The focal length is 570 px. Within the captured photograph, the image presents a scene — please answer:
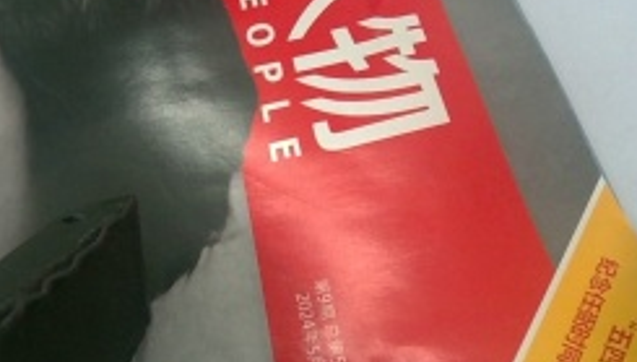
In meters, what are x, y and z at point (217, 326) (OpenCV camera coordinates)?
(-0.017, 0.025, 0.098)

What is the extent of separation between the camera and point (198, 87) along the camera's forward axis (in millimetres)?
121

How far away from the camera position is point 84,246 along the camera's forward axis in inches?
2.98

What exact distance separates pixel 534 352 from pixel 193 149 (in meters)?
0.073

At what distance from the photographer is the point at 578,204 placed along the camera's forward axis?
0.326ft

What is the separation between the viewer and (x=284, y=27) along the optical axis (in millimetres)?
127

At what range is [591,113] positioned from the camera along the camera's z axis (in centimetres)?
11.2

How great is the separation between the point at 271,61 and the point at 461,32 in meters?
0.042

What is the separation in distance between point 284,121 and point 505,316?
0.058m

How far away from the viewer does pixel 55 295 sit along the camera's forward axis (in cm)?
6.8

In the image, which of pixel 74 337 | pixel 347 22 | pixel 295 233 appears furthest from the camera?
pixel 347 22

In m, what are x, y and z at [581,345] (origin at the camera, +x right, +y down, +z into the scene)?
(0.038, 0.024, 0.079)

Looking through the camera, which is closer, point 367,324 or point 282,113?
point 367,324

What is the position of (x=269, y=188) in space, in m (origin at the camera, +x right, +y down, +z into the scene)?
(-0.009, 0.002, 0.109)

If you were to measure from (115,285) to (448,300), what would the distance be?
0.159 ft

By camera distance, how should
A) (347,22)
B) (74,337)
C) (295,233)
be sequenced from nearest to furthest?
(74,337) < (295,233) < (347,22)

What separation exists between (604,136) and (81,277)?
0.316 feet

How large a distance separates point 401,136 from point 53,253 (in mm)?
66

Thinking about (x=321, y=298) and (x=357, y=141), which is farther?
(x=357, y=141)

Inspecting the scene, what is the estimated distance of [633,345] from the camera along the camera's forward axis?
0.078 m

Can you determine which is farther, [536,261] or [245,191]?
[245,191]

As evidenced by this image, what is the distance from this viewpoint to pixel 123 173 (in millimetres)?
114

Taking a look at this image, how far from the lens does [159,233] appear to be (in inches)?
3.80
